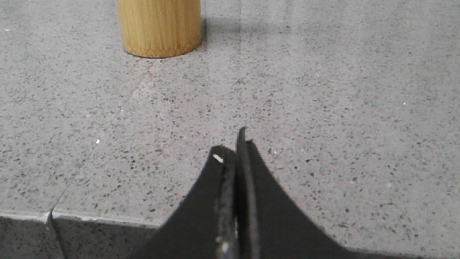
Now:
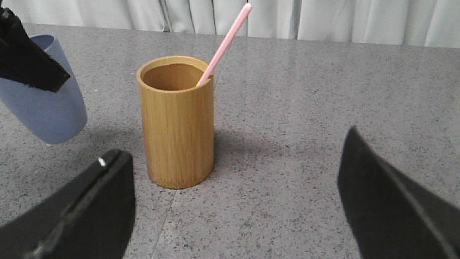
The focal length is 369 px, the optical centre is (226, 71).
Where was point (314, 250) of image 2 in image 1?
[324, 99]
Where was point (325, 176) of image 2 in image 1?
[333, 46]
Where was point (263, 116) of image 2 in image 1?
[259, 7]
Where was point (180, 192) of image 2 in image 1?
[160, 60]
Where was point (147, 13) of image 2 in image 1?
out of view
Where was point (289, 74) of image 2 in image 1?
out of view
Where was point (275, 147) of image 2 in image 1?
[273, 28]
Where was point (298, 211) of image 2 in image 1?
[303, 71]
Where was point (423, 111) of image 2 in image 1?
out of view
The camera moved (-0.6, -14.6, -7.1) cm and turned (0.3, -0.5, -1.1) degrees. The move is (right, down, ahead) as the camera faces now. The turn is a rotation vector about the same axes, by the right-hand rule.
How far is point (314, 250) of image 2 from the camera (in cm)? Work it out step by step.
Same point in image 1: (324, 99)
Lens distortion: small
With the camera's turn undone = (324, 99) rotated by (-0.3, 0.5, 1.1) degrees = (327, 103)
Disparity in y = 103 - 250 = -147 px
Pixels from centre = 103 - 71 = 32 px
Depth = (focal length × move down - pixels from centre × move ahead) / disparity = (369 × (-14.6) - 32 × (-7.1)) / (-147) = (-5387.4 - (-227.2)) / (-147) = -5160.2 / (-147) = 35.1 cm
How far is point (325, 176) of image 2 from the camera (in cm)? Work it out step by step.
Same point in image 1: (333, 46)
Lens distortion: small
With the camera's turn undone = (333, 46) rotated by (-0.3, 0.5, 1.1) degrees = (337, 50)
Disparity in y = 50 - 176 = -126 px
Pixels from centre = 50 - 71 = -21 px
Depth = (focal length × move down - pixels from centre × move ahead) / disparity = (369 × (-14.6) - (-21) × (-7.1)) / (-126) = (-5387.4 - 149.1) / (-126) = -5536.5 / (-126) = 43.9 cm
